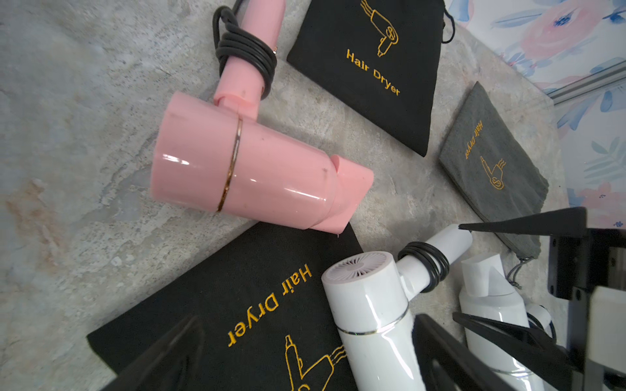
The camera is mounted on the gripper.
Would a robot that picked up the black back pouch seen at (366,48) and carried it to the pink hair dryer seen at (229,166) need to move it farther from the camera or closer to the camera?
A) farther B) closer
B
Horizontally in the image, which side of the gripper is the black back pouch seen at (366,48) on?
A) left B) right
B
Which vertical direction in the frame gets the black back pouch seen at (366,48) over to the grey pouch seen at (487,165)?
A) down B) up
A
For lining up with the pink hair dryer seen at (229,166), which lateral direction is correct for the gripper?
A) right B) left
B
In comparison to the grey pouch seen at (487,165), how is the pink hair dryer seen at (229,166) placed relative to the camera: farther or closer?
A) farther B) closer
B
